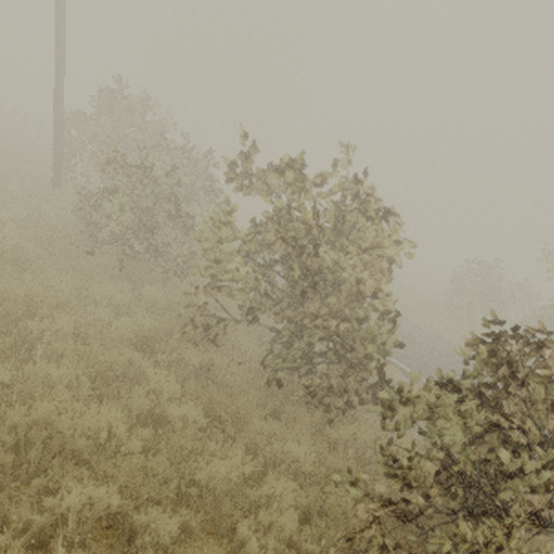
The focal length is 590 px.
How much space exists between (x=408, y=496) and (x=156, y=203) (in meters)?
7.85

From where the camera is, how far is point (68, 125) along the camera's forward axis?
741 inches

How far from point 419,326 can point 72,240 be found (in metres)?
12.6

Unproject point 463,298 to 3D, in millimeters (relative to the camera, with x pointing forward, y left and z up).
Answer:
(27863, -8917, -1186)

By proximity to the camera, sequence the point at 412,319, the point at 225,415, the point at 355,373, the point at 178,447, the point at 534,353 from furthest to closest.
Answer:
the point at 412,319, the point at 355,373, the point at 225,415, the point at 178,447, the point at 534,353

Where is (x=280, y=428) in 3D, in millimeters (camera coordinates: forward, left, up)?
(6641, -44, -1792)

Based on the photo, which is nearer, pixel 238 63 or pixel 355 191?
pixel 355 191

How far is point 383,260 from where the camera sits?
26.8 feet

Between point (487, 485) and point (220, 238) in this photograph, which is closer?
point (487, 485)

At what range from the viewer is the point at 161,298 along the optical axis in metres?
10.8

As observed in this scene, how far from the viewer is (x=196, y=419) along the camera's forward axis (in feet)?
21.2

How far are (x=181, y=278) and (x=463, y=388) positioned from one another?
29.0ft

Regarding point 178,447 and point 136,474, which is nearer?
point 136,474

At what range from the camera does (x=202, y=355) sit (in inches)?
326

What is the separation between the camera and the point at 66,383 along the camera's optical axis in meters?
6.34

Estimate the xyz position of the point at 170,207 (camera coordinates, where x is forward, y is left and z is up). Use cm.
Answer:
(1232, 209, 126)

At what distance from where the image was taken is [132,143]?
62.8ft

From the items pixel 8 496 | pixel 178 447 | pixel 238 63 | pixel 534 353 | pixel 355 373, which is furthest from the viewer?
pixel 238 63

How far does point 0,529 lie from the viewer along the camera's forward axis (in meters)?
4.04

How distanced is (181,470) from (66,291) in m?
4.69

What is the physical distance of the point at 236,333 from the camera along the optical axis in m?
10.5
